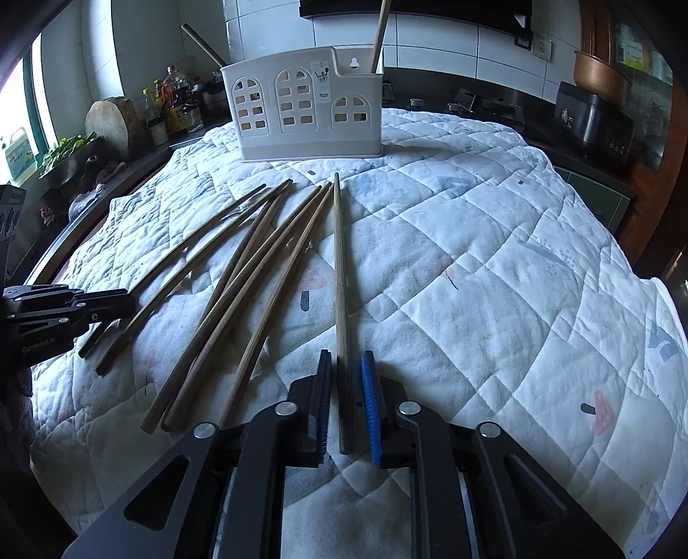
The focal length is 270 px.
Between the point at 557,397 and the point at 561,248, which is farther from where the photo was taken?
the point at 561,248

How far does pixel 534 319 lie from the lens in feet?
0.44

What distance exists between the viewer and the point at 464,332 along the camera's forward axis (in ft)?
0.44

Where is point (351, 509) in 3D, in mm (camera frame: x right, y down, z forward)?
(4, 88, 81)

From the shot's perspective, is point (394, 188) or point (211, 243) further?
point (394, 188)

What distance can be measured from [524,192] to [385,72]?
3.011 ft

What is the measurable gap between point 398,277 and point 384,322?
1.37 inches

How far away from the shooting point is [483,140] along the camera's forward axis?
0.35 meters

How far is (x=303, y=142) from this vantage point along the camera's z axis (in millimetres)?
280

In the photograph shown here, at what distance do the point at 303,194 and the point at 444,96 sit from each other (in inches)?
38.93

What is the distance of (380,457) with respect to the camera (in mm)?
63

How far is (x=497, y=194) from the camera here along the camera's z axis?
0.750 ft

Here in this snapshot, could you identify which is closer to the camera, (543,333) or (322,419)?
(322,419)

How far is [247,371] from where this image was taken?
0.12 m

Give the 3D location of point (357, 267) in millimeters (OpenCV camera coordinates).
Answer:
(9, -16, 169)

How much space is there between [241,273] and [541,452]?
0.20 metres

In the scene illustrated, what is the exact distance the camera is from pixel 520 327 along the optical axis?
13.1 cm
